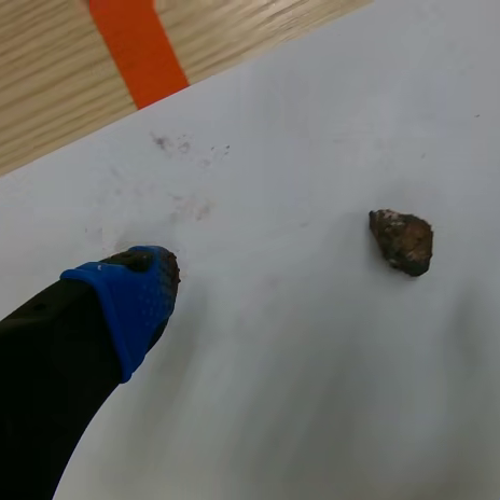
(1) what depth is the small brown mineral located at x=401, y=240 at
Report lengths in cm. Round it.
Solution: roughly 14 cm
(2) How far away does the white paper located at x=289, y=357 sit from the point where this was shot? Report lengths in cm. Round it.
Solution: roughly 17 cm
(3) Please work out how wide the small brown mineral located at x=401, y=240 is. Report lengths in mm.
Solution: roughly 19 mm
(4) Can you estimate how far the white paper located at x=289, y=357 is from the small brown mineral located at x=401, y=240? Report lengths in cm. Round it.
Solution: roughly 6 cm
